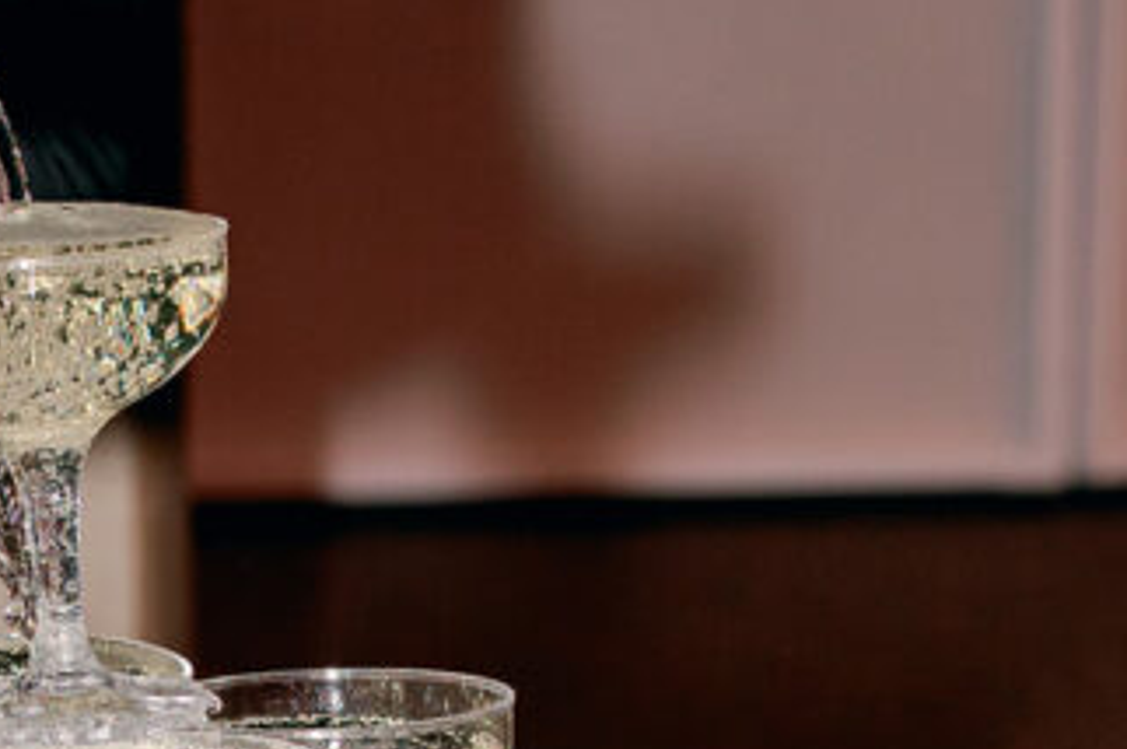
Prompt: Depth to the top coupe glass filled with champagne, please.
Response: around 137 centimeters

